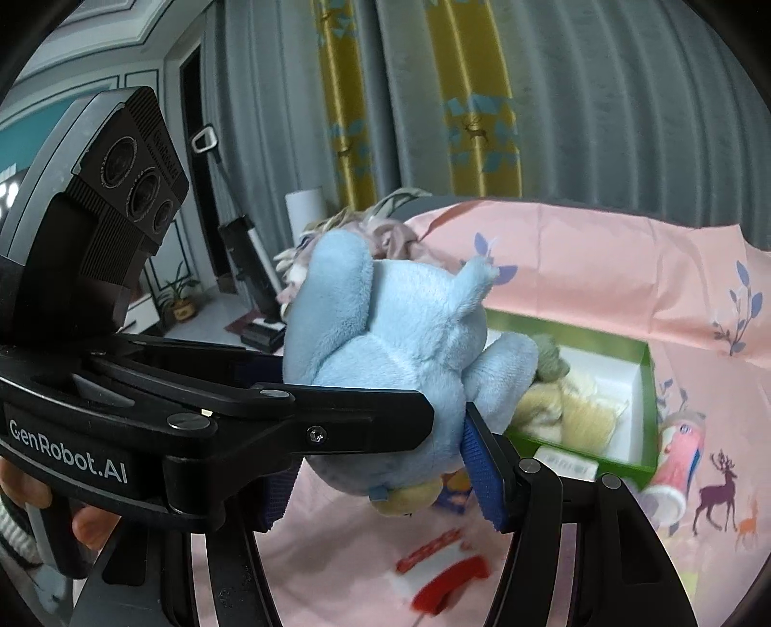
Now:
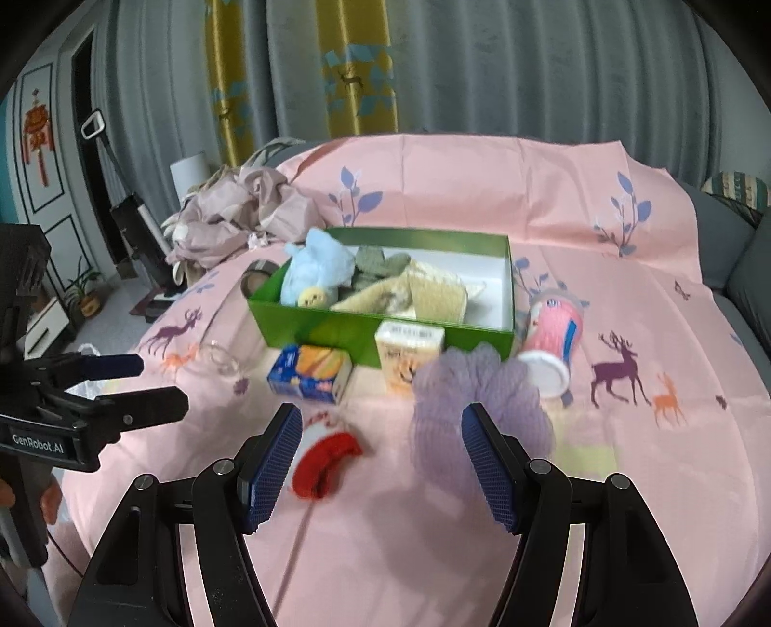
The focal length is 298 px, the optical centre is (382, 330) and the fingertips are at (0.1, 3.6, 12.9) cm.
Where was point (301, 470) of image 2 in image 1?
[427, 593]
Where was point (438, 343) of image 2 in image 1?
[591, 479]
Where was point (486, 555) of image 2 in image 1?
out of view
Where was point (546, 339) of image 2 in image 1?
[675, 472]
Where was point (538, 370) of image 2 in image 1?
[664, 505]
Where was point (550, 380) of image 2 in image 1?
[670, 513]
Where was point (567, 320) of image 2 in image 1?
[695, 449]
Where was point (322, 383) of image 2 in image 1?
[456, 496]
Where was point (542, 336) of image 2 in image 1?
[672, 467]
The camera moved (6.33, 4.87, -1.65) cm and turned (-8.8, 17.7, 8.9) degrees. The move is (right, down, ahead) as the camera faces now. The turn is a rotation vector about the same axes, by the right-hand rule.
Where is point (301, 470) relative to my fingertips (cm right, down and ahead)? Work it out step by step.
Match in image 1: (427, 593)
Lens distortion: too large to triangulate
Depth by eye ≈ 18.4 cm
Right of the camera ≈ -5.6 cm
Down from the camera ≈ 9.7 cm
From the fingertips = (right, down, depth) − fingertips = (-5.6, 9.7, 18.4) − (0.1, 3.6, 12.9) = (-5.7, 6.1, 5.5) cm
If I closed now, would that point be between the fingertips? no
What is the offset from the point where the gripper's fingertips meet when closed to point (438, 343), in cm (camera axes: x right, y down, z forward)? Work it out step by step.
Match in image 1: (591, 479)
Lens distortion: too large to triangulate
Depth by eye ≈ 21.8 cm
Right of the camera = (x − centre x) × depth ÷ focal length = (438 − 382) × 21.8 ÷ 298 = 4.1 cm
Down from the camera = (y − centre y) × depth ÷ focal length = (343 − 330) × 21.8 ÷ 298 = 1.0 cm
From the fingertips = (right, down, depth) − fingertips = (4.1, 1.0, 21.8) − (0.1, 3.6, 12.9) = (4.0, -2.6, 8.9) cm
If I closed now, would that point be between the fingertips? no
